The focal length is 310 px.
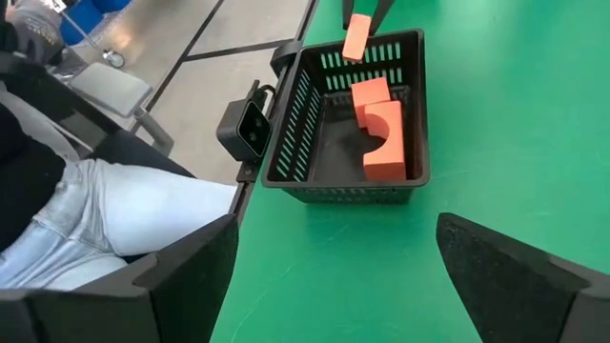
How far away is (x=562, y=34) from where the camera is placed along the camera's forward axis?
272 mm

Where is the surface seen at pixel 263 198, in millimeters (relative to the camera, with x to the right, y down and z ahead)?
(-39, 23, 282)

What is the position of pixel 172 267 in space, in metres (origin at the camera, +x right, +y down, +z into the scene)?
(-0.029, 0.020, 0.066)

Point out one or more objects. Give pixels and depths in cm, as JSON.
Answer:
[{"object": "held block", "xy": [355, 35], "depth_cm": 22.4}, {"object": "cube", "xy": [371, 93], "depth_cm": 26.1}]

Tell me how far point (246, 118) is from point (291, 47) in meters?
0.16

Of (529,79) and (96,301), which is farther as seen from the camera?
(529,79)

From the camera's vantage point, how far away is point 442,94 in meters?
0.28

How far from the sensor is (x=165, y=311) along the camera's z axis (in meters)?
0.06

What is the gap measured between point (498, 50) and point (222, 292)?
323 mm

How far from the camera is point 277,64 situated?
1.329ft

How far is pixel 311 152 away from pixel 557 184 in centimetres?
18.4

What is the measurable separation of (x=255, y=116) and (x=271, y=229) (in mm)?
110

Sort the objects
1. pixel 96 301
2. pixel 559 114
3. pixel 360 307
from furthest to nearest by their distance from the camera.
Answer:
pixel 559 114 → pixel 360 307 → pixel 96 301

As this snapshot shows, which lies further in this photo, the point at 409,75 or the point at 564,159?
the point at 409,75

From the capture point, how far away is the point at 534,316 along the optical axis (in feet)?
0.21

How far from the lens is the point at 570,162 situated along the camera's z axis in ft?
0.69

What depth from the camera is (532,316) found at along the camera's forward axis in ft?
0.22

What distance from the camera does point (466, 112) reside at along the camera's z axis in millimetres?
261
